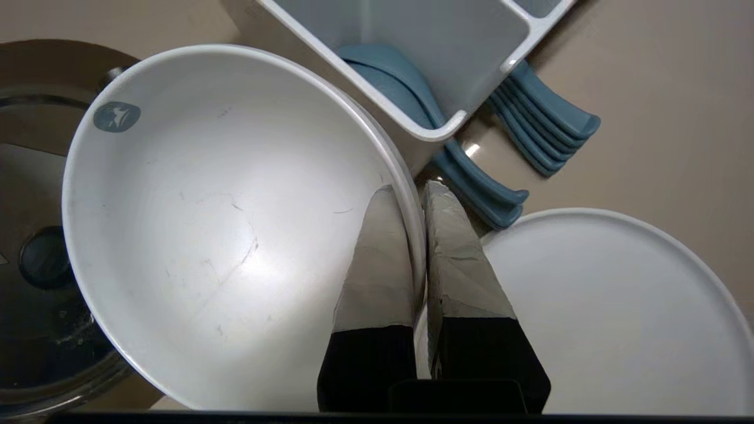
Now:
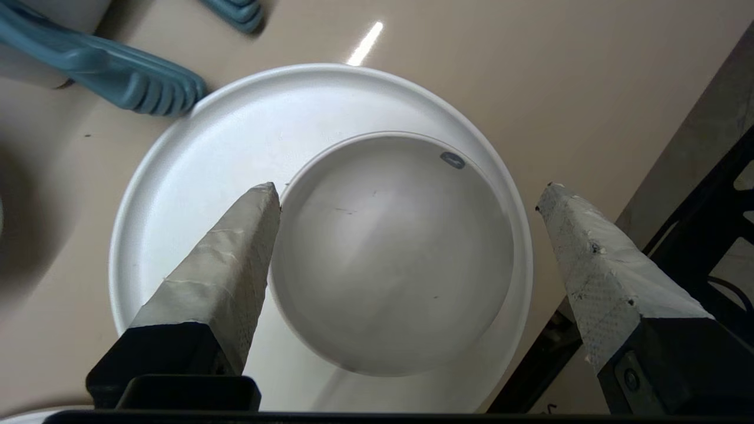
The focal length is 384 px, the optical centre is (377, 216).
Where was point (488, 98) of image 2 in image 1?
[727, 253]
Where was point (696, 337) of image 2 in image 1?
on the gripper
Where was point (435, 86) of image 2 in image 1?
[683, 235]
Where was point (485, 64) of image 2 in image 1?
[726, 225]
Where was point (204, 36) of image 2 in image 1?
[511, 166]
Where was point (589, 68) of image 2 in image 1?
out of view
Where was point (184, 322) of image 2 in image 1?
on the gripper
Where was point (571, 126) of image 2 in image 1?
out of view
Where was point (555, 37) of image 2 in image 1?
out of view
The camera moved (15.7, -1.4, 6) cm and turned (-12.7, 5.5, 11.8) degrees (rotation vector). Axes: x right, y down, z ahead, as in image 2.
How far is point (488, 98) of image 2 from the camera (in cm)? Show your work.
Same point in image 1: (727, 253)
Lens distortion: small
With the camera's turn undone = (727, 253) rotated by (12.7, -5.5, -11.8) degrees = (663, 103)
Parallax in x = 663 − 488 = 175 px
Pixels from centre = 663 − 377 = 286 px
Depth = (focal length × move right − pixels from centre × move ahead) / parallax = (384 × 15.7 − 286 × 6) / 175 = (6028.8 − 1716) / 175 = 4312.8 / 175 = 24.6 cm
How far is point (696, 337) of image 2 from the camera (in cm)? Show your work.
Same point in image 1: it moves with the camera, so can't triangulate
Depth ≈ 7.0 cm
